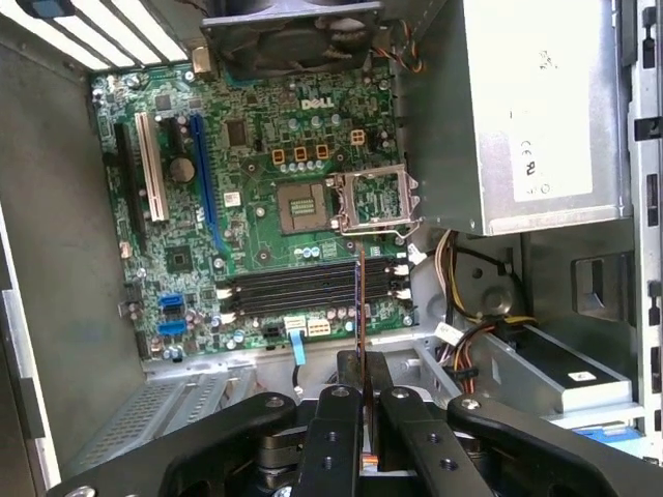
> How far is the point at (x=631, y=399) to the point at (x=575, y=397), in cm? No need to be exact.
Looks like 3 cm.
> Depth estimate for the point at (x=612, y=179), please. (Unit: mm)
Somewhere near 217 mm.
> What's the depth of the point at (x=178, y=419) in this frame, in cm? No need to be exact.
I'd estimate 29 cm.
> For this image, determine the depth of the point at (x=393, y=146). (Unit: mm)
348 mm.
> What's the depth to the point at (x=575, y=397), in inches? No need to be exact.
The point at (x=575, y=397) sits about 9 in away.
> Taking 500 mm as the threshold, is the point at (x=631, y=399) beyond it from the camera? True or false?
False.
